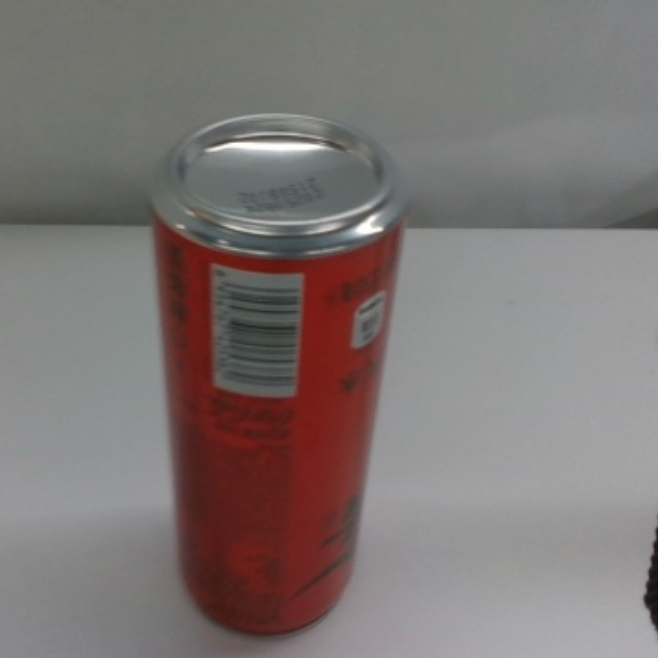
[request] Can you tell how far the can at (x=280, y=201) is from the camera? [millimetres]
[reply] About 159 millimetres
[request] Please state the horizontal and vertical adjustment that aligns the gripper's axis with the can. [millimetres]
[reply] Left: 5 millimetres; up: 40 millimetres
